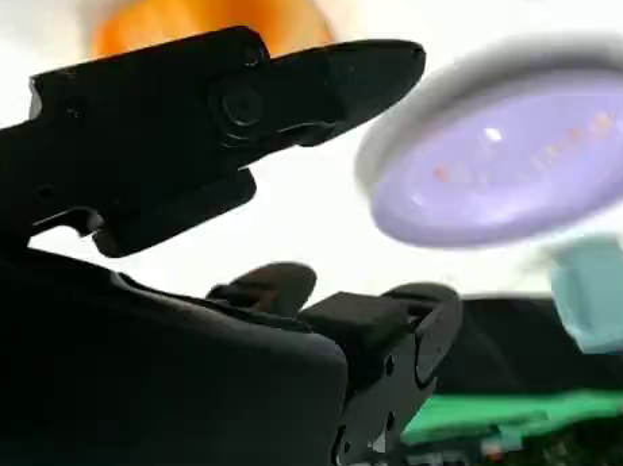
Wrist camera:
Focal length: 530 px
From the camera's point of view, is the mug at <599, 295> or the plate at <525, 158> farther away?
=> mug
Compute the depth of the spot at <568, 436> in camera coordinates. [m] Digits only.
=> 3.980
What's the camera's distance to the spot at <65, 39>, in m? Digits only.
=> 0.226
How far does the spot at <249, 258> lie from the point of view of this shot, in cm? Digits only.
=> 42.7
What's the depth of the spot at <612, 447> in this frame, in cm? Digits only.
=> 384.2
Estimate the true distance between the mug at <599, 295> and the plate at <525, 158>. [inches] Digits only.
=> 9.1
